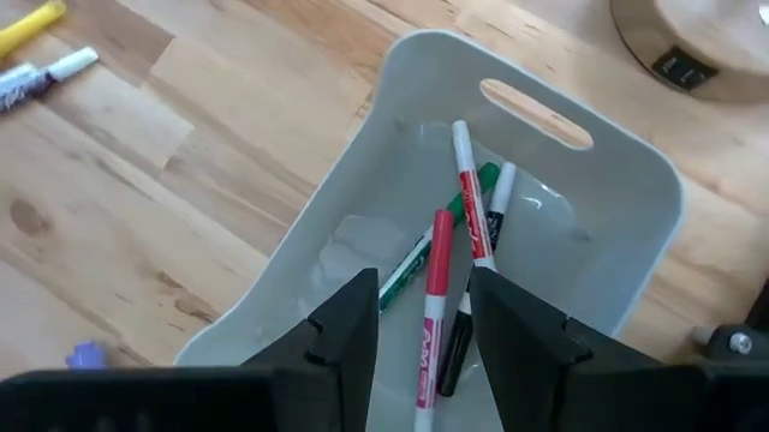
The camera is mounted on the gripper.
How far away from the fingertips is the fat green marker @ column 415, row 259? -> 111 mm
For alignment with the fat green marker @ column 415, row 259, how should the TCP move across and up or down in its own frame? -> Right by 2 mm; down by 45 mm
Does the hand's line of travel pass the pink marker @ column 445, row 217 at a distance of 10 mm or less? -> No
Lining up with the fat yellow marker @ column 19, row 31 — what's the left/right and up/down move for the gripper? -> Left by 265 mm; up by 81 mm
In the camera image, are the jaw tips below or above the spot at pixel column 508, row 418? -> Above
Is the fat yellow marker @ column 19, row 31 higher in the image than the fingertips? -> Yes
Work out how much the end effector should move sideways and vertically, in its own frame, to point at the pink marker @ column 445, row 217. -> Right by 18 mm; down by 20 mm
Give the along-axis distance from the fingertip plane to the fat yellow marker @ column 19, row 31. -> 194 mm
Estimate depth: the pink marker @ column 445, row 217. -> 215 mm
